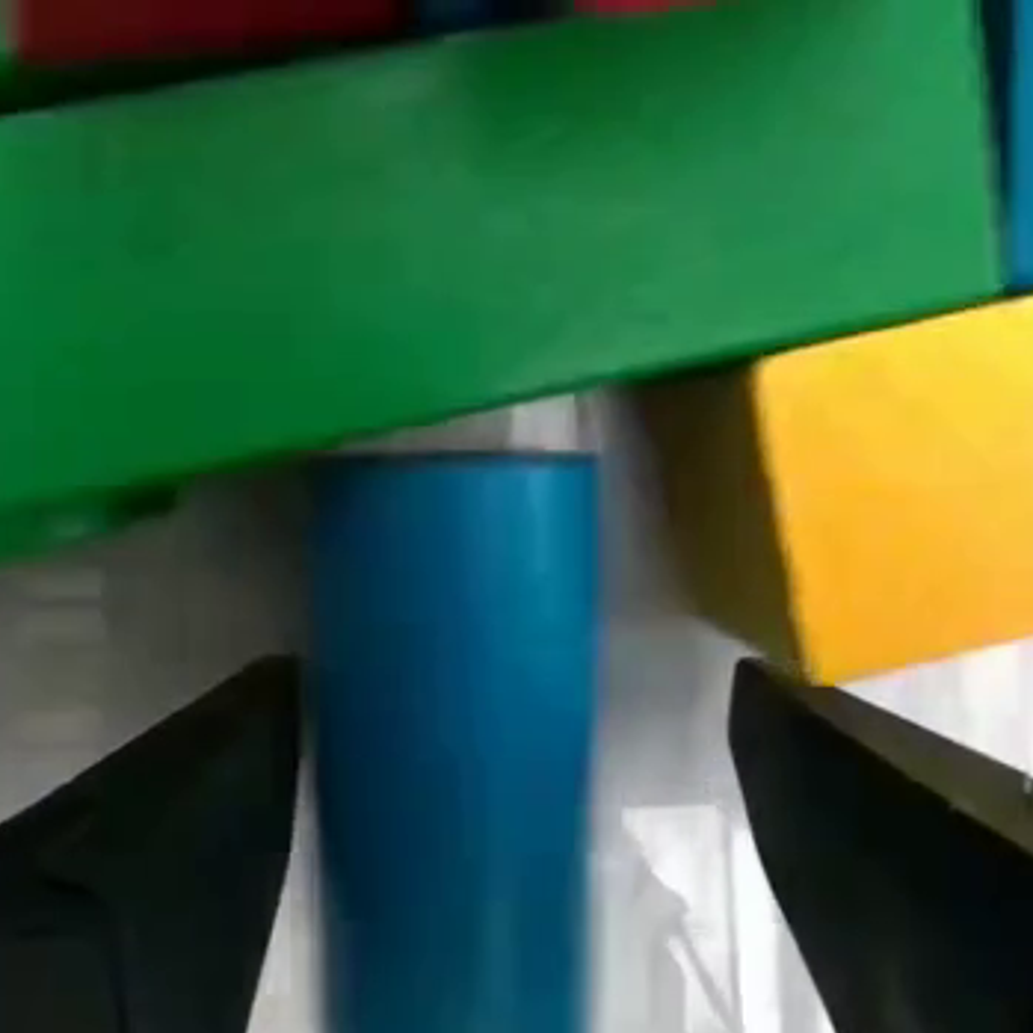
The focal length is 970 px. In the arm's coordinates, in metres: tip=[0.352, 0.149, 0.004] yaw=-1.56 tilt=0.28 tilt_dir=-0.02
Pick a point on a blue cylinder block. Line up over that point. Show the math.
Blue cylinder block: at (448, 711)
Spot straight below the gripper: (525, 696)
Error right in the image ≈ -0.010 m
Error up in the image ≈ 0.004 m
Image right, in the arm's axes = (cos(yaw), sin(yaw)) = (cos(-1.56), sin(-1.56)) = (0.011, -1.000)
Image up, in the arm's axes = (-sin(yaw), cos(yaw)) = (1.000, 0.011)
Move = error right · image right + error up · image up = -0.010 · (0.011, -1.000) + 0.004 · (1.000, 0.011) = (0.004, 0.010) m
Target = tip + move = (0.352, 0.149) + (0.004, 0.010) = (0.356, 0.159) m
Length of the move = √(0.004² + 0.010²) = 0.011 m
Lined up to begin with (within 0.02 m)? 0.011 < 0.02, so yes
